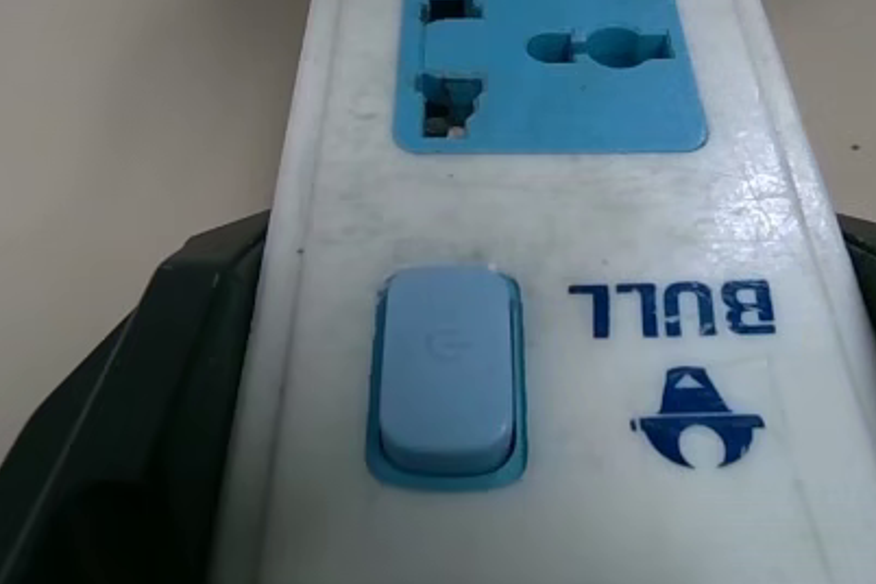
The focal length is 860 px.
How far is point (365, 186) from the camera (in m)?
0.084
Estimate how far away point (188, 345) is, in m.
0.068
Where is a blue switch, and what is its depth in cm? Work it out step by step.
Position in the image: (447, 373)
Opposite edges: (446, 266), (446, 489)
Size in the image = 489 − 266 = 223 px
Physical size ≈ 1.8 cm
Depth = focal length × physical size ÷ size in the image = 860 × 1.8 ÷ 223 = 6.9 cm
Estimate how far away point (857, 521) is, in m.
0.064
